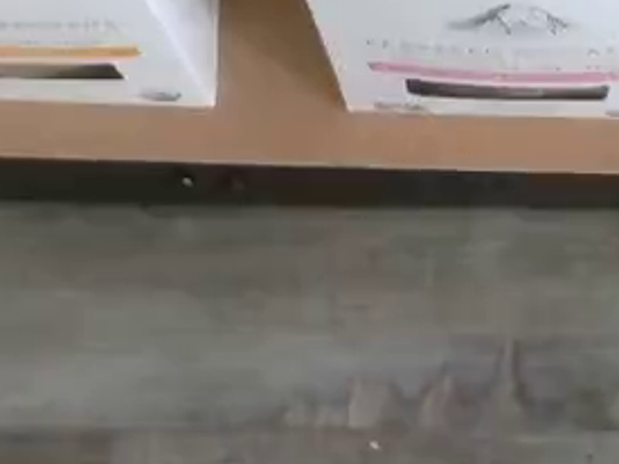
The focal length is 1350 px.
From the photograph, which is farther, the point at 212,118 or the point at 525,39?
the point at 212,118

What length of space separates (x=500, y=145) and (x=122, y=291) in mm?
178

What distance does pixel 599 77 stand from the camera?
1.466 feet

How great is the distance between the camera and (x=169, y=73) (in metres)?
0.484

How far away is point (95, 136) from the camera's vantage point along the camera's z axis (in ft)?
1.722

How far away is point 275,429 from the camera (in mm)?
562

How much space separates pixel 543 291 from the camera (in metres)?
0.561

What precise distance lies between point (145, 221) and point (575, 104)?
0.201m

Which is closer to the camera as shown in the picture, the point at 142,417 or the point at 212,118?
the point at 212,118

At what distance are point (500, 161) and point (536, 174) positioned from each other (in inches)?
2.61

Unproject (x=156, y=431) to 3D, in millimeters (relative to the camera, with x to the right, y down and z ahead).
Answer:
(-62, 82, 568)

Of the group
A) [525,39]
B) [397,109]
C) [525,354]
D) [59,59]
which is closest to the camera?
[525,39]

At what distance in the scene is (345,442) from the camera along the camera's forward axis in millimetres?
557

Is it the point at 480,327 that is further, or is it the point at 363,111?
the point at 480,327

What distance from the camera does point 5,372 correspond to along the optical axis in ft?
1.907

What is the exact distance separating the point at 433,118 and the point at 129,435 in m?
0.184

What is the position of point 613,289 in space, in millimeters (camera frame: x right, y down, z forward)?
(127, 24, 558)

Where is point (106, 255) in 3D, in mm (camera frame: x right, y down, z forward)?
(-85, 10, 587)

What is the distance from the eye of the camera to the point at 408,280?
22.43 inches

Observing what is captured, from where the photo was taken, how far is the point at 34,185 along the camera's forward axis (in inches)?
23.41

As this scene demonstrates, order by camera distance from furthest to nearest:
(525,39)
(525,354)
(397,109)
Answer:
(525,354)
(397,109)
(525,39)

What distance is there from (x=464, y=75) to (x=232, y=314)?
173 millimetres
